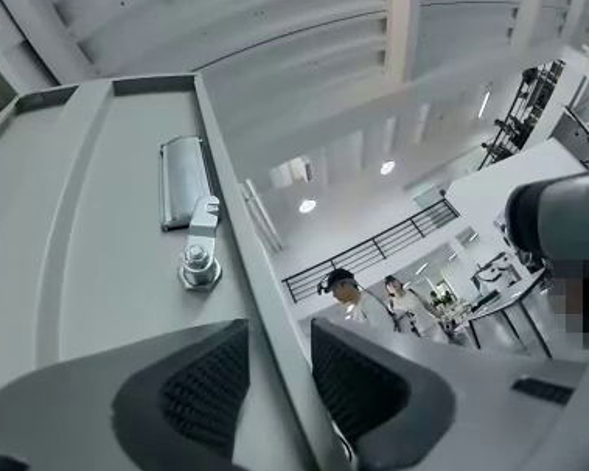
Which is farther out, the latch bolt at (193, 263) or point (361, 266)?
Point (361, 266) is farther.
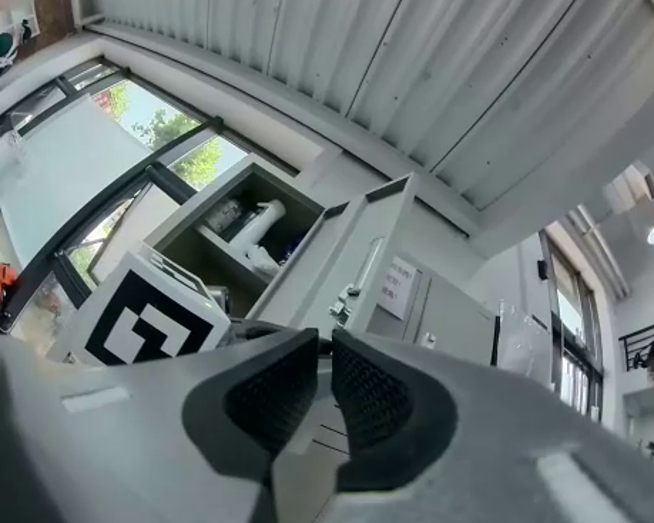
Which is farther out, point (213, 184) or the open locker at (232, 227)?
The open locker at (232, 227) is farther.
